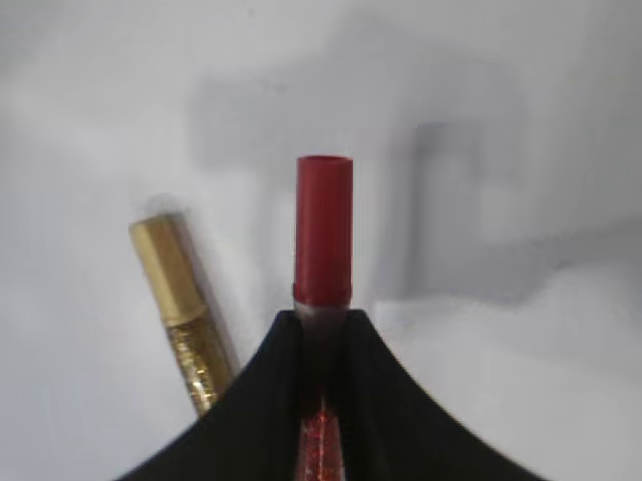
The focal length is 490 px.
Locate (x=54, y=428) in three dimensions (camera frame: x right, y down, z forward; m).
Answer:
(-0.110, 0.084, 0.202)

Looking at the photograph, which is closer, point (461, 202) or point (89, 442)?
point (461, 202)

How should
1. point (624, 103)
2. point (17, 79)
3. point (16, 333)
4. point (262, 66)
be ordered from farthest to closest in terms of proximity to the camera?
point (16, 333)
point (17, 79)
point (262, 66)
point (624, 103)

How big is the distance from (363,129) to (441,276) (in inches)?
1.81

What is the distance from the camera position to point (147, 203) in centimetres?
15.8

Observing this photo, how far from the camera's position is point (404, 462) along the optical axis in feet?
0.20

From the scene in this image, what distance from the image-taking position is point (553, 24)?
113mm

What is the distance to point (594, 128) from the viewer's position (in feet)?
0.38

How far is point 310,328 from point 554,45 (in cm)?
8.5

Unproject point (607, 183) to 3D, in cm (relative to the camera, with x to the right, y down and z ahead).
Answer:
(6.8, -0.9, 11.9)

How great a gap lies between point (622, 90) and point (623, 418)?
86mm

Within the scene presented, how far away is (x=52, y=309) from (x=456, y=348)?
0.14 meters

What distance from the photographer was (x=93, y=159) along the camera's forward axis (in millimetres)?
160

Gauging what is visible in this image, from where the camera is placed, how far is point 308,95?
0.13m

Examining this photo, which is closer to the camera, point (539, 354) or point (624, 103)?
point (624, 103)

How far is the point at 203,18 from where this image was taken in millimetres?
135

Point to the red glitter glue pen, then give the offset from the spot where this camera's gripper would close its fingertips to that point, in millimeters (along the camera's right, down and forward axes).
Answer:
(324, 231), offset (1, -23, -18)

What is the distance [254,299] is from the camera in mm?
157
